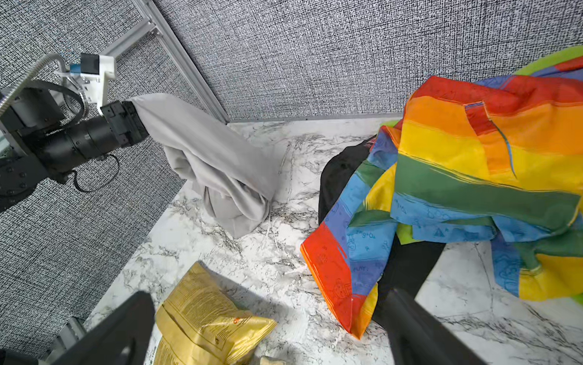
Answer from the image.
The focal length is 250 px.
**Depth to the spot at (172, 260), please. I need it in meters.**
0.617 meters

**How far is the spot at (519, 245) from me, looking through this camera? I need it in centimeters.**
30.5 centimeters

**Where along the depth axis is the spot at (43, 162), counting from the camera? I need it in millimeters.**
334 millimeters

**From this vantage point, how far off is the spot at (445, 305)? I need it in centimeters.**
36.6 centimeters

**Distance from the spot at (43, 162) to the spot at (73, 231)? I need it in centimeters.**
39.3 centimeters

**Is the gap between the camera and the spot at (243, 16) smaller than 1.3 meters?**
Yes

